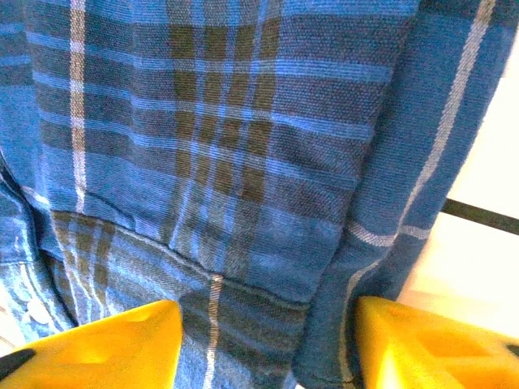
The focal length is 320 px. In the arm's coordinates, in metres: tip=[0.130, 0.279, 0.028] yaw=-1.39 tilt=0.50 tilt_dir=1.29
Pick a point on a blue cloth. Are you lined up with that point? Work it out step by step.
Blue cloth: pixel (247, 162)
Spot straight below the gripper: (266, 316)
Gap right in the picture ≈ -0.005 m
Gap up in the picture ≈ 0.045 m
Picture right, in the arm's axes = (cos(yaw), sin(yaw)) = (cos(-1.39), sin(-1.39)) = (0.180, -0.984)
Picture up, in the arm's axes = (-sin(yaw), cos(yaw)) = (0.984, 0.180)
Move = gap right · picture right + gap up · picture up = -0.005 · (0.180, -0.984) + 0.045 · (0.984, 0.180) = (0.043, 0.013) m
New position = tip + move = (0.130, 0.279) + (0.043, 0.013) = (0.173, 0.292) m
Distance to move = √(0.043² + 0.013²) = 0.045 m
Lined up (within 0.02 m)? 0.045 ≥ 0.02, so no
